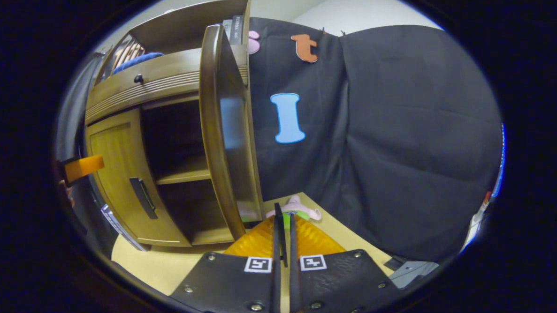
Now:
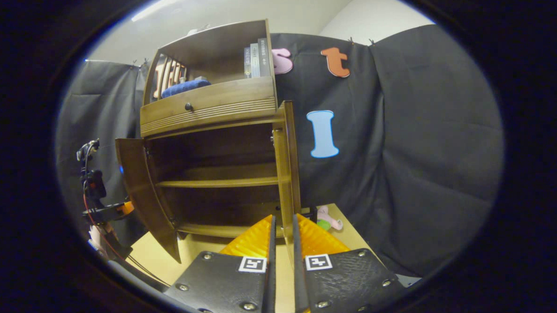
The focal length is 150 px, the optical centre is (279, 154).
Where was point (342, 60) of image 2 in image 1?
[311, 46]
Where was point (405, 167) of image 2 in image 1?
[373, 151]
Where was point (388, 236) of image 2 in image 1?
[361, 221]
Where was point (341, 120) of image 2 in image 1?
[307, 104]
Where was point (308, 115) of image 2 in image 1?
[272, 98]
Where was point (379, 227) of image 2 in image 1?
[350, 213]
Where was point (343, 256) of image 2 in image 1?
on the gripper
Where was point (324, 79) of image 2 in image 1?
[291, 63]
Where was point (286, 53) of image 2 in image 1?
[255, 35]
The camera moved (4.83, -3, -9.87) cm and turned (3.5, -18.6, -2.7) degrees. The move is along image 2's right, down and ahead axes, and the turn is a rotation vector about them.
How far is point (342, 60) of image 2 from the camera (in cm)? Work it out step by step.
In image 1: (311, 46)
Lens distortion: too large to triangulate
Depth ≈ 76.7 cm
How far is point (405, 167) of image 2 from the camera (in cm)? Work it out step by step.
In image 1: (373, 151)
Lens distortion: too large to triangulate
Depth ≈ 66.2 cm
